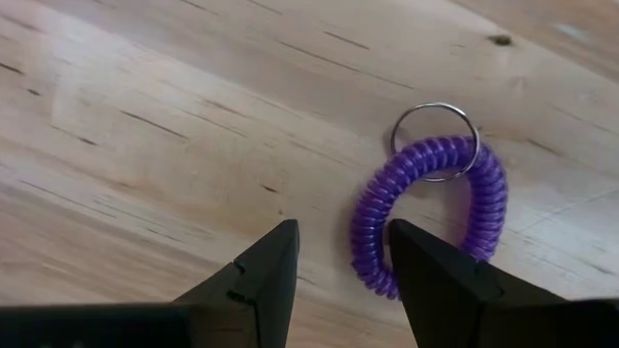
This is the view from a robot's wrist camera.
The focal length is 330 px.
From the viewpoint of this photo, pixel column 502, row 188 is four inches away.
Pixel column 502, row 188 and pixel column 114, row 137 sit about five inches from each other.
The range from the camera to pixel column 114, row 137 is four inches.
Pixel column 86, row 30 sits four inches from the camera.
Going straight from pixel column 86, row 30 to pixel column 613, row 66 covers six inches.
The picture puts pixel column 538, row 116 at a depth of four inches.
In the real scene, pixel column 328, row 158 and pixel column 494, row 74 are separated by two inches, point to point.
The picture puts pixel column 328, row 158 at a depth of four inches.
